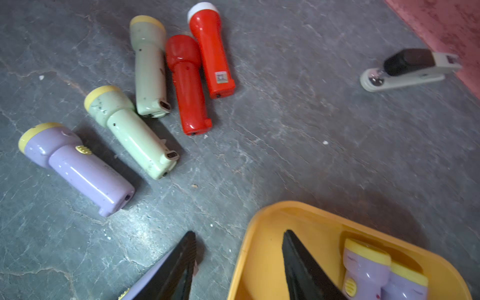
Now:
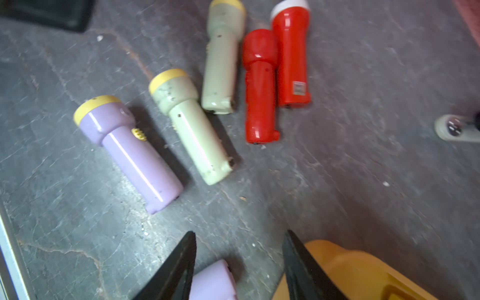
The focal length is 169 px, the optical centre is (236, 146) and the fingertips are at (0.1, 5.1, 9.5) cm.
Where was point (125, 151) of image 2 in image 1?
[70, 166]
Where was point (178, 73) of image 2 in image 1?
[107, 88]
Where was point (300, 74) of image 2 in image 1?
[219, 64]
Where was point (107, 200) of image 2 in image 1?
[68, 217]
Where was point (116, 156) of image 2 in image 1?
[63, 173]
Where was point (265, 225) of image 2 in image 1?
[219, 205]
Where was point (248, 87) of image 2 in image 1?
[176, 87]
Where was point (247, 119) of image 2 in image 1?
[180, 114]
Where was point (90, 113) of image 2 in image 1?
[32, 140]
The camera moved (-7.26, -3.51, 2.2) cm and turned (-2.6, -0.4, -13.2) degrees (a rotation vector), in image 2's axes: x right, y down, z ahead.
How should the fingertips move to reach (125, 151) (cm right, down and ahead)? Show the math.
In image 1: (70, 166)
Lens distortion: small
Corrected for the turn = (70, 166) rotated by (2.6, 0.4, 13.2) degrees = (73, 120)
Disparity in x = 73 - 125 = -52 px
Pixels from centre = 73 - 236 = -163 px
Depth = (focal length * move right - pixels from centre * move ahead) / disparity = (169 * (-7.26) - (-163) * 2.2) / (-52) = (-1226.94 - (-358.6)) / (-52) = -868.34 / (-52) = 16.7 cm
Right of the camera ≈ -11.1 cm
Down from the camera ≈ 0.4 cm
Offset = (right, down, depth) - fingertips = (-11.1, 0.4, 16.7) - (0.1, 5.1, 9.5) = (-11.2, -4.7, 7.2) cm
Between the fingers? no
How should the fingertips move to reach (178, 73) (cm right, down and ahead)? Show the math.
In image 1: (107, 88)
Lens distortion: small
Corrected for the turn = (107, 88) rotated by (2.6, 0.4, 13.2) degrees = (124, 51)
Disparity in x = 124 - 178 = -54 px
Pixels from centre = 124 - 236 = -112 px
Depth = (focal length * move right - pixels from centre * move ahead) / disparity = (169 * (-7.26) - (-112) * 2.2) / (-54) = (-1226.94 - (-246.4)) / (-54) = -980.54 / (-54) = 18.2 cm
Right of the camera ≈ -6.3 cm
Down from the camera ≈ -7.4 cm
Offset = (right, down, depth) - fingertips = (-6.3, -7.4, 18.2) - (0.1, 5.1, 9.5) = (-6.4, -12.5, 8.7) cm
Between the fingers? no
